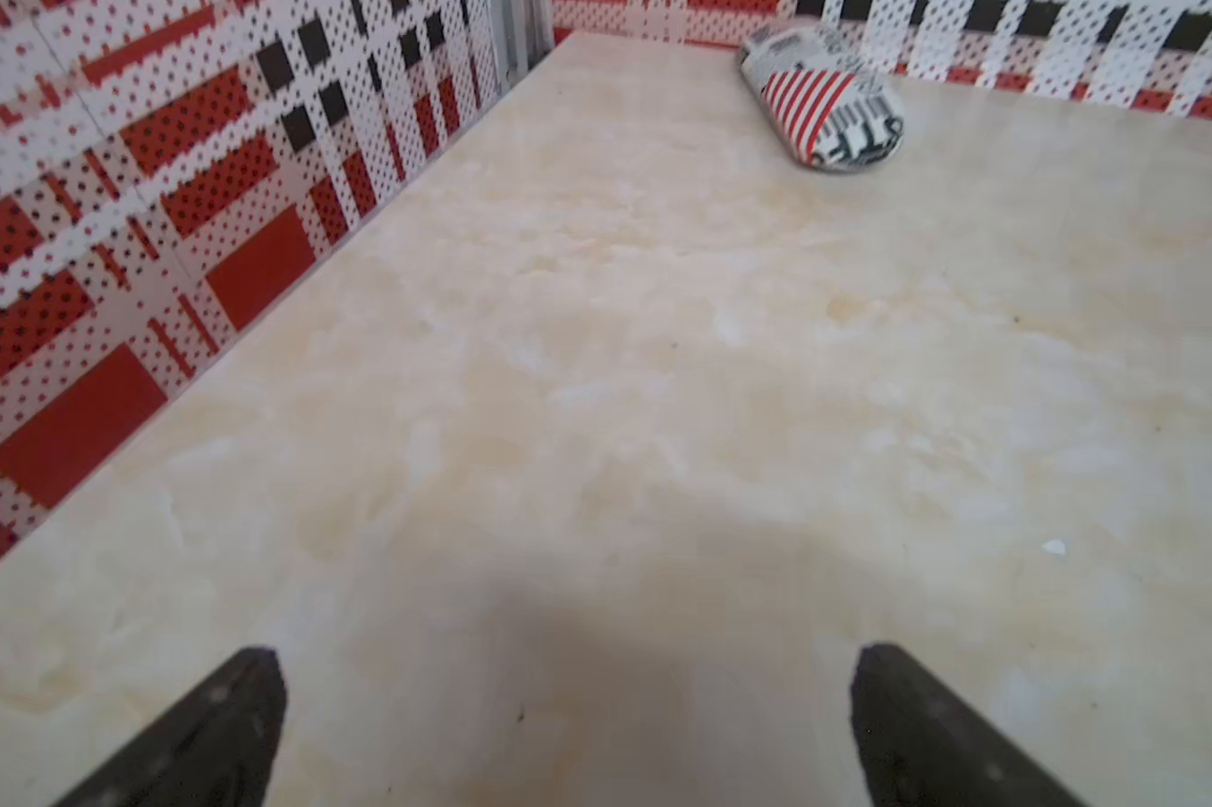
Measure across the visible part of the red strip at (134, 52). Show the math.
Physical span ≈ 6.4 cm
Edge pixels: (86, 77), (213, 12)
Apparent span = √((213 − 86)² + (77 − 12)²) = 143 px
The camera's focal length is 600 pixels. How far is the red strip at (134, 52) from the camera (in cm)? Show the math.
Depth = focal length × physical span ÷ apparent span = 600 × 6.4 ÷ 143 = 26.9 cm
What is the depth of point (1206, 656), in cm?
16.9
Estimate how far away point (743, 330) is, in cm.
26.1
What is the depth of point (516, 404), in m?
0.242
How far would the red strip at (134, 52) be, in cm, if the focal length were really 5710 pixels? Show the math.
Depth = focal length × physical span ÷ apparent span = 5710 × 6.4 ÷ 143 = 255.6 cm
